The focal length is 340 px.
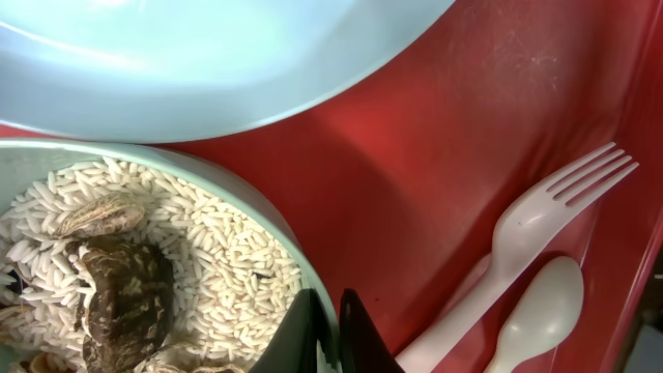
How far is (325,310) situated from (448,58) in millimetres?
80

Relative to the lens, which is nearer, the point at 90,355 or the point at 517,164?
the point at 90,355

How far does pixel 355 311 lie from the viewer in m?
0.077

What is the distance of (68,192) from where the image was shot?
9.6 cm

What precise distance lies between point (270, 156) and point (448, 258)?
78mm

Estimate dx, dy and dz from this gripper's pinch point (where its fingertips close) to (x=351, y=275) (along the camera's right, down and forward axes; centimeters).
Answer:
(0.8, -0.1, 3.0)

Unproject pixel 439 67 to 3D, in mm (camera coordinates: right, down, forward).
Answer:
(32, -36, 101)

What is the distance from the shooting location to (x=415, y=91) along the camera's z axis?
103mm

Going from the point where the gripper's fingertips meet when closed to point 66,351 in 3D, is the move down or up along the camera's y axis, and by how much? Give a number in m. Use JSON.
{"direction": "down", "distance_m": 0.019}

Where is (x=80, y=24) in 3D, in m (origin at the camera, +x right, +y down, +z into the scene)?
(-0.063, -0.041, 0.083)

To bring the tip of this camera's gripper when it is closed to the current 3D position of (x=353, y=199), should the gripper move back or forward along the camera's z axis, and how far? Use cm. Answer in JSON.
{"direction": "forward", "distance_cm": 1.8}

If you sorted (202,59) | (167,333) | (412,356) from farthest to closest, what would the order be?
(412,356) → (167,333) → (202,59)

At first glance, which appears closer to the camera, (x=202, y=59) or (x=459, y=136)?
(x=202, y=59)

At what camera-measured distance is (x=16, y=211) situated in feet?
0.317

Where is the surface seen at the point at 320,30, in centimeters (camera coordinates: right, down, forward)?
(-0.3, -4.2, 9.0)

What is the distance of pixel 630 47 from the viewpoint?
0.107 m

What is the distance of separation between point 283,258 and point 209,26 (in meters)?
0.070

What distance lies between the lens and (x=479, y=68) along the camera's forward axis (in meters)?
0.103

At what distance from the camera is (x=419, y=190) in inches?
4.57

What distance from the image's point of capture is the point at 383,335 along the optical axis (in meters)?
0.140

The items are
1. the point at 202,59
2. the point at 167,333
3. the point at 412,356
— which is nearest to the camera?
the point at 202,59

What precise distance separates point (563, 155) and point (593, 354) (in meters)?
0.095

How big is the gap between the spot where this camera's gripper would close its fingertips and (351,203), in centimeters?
3.5

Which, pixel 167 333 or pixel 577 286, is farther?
pixel 577 286

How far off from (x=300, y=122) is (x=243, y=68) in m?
0.022

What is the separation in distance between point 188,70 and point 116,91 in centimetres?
1.9

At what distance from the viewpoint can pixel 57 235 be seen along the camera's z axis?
9.8 cm
